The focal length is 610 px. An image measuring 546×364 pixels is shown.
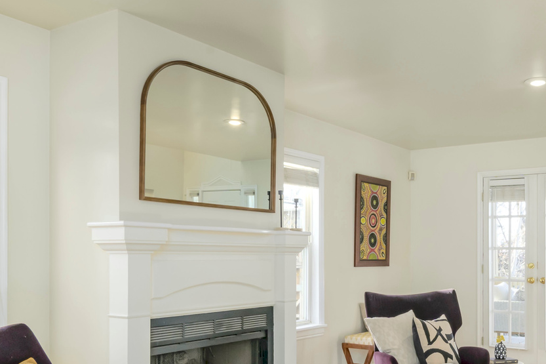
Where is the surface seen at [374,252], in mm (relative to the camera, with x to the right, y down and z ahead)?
(998, 690, 5827)

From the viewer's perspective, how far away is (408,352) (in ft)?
12.8

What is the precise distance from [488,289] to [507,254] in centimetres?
41

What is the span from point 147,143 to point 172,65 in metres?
0.45

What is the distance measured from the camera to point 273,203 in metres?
3.96

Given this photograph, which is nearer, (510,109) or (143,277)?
(143,277)

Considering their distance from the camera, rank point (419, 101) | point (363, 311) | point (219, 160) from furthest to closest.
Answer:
1. point (363, 311)
2. point (419, 101)
3. point (219, 160)

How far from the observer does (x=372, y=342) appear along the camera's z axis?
4.75m

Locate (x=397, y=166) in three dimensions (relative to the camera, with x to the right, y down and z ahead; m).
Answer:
(1.31, -0.16, 6.28)

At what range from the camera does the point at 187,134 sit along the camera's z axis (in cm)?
352

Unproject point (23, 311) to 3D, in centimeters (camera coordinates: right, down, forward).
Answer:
(-122, 67, 337)

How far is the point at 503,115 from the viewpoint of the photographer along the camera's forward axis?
189 inches

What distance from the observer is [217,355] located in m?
3.68

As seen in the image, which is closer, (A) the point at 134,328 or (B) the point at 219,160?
(A) the point at 134,328

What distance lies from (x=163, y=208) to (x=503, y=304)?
385 centimetres

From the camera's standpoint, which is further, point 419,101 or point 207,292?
point 419,101

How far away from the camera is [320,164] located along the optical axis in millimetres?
5275

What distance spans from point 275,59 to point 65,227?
4.86 ft

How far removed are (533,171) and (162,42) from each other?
380cm

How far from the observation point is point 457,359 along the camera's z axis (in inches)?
155

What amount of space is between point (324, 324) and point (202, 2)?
10.0ft

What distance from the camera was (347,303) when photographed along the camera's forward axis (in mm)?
5456

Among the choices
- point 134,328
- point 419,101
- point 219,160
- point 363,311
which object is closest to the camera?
point 134,328
